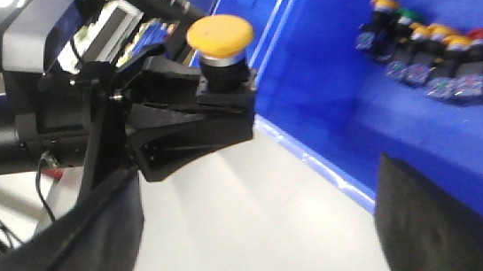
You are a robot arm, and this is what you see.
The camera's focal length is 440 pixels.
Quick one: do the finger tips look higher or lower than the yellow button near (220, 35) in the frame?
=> lower
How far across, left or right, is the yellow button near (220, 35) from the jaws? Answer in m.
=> 0.021 m left
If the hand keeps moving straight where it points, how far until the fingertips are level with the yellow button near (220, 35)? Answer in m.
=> 0.142 m
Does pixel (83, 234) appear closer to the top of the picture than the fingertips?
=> no
